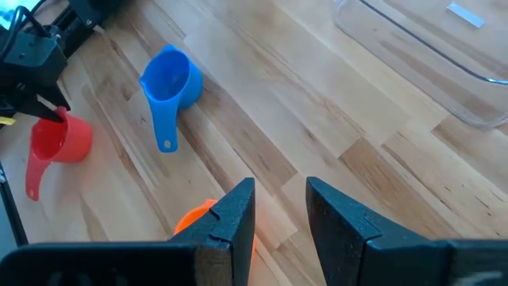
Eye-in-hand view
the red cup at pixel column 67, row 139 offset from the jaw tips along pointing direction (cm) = 26
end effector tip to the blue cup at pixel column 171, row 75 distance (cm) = 34
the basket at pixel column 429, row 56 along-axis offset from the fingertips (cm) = 21
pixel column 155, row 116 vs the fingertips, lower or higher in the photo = higher
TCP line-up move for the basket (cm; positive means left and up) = [-18, 5]
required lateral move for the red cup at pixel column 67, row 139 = left
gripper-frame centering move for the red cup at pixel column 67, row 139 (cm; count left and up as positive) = [29, -7]
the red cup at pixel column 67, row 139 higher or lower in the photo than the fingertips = higher
